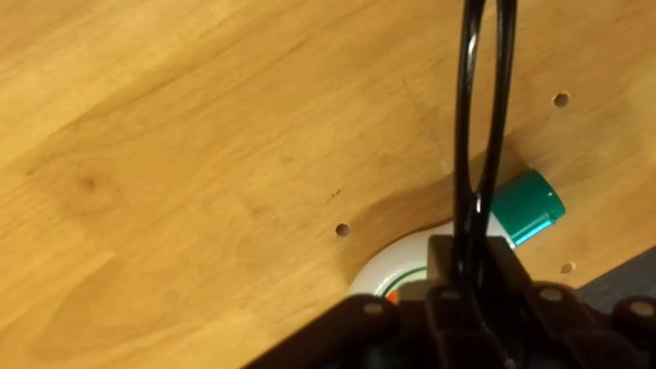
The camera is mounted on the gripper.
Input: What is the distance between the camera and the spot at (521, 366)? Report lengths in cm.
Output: I'd estimate 12.4 cm.
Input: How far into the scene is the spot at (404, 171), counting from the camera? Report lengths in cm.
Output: Somewhere near 34.0 cm.
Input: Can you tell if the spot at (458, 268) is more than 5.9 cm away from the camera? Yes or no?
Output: Yes.
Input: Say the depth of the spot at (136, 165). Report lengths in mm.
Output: It's roughly 318 mm from the lens.
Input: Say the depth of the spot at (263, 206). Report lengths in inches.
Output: I'd say 13.4 in.
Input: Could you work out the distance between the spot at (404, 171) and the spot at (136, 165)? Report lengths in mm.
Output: I'd say 158 mm.
